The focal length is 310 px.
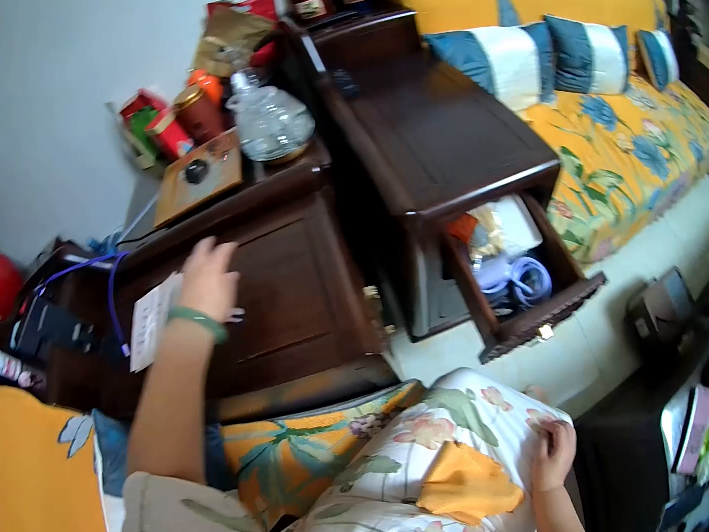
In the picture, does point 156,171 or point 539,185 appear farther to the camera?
point 156,171

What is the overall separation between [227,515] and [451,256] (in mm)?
468

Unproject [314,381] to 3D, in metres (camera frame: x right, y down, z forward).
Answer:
(-0.077, 0.232, 0.586)

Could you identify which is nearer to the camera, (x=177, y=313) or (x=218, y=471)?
(x=177, y=313)

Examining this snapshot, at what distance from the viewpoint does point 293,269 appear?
43.8 cm

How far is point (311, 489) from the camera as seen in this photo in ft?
1.556

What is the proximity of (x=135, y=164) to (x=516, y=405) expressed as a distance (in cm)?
119.6

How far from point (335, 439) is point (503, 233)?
18.56 inches

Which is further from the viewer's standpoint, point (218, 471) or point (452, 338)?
point (452, 338)

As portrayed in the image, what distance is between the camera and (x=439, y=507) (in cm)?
29.1

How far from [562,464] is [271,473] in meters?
0.531

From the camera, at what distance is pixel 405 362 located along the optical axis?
0.962 meters

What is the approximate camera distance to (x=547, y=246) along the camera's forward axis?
17.94 inches

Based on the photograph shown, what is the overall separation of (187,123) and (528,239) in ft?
2.800

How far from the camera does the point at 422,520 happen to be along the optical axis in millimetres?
258

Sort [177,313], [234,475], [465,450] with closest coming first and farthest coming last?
[177,313]
[465,450]
[234,475]

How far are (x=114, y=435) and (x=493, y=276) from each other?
0.686 m

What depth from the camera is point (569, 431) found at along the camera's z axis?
13.06 inches

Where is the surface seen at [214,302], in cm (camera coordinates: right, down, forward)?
(-15.8, 4.2, 32.3)

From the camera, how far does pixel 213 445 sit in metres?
0.520

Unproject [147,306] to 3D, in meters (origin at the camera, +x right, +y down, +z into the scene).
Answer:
(-0.349, 0.072, 0.436)

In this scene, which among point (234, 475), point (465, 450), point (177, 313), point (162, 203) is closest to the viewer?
point (177, 313)

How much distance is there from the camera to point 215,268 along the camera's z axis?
34.5 cm
